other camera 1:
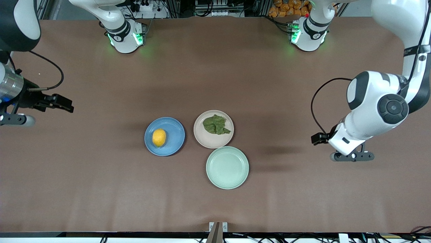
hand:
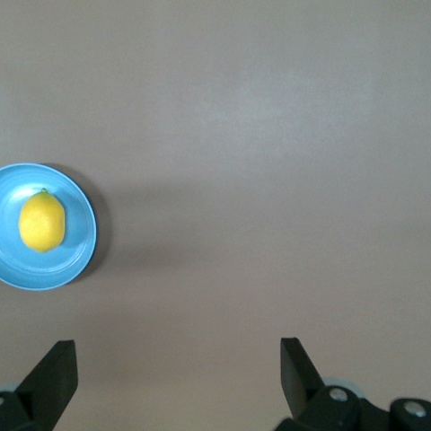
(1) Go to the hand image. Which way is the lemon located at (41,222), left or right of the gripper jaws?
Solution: left
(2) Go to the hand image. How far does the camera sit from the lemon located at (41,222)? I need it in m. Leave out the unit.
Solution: 0.486
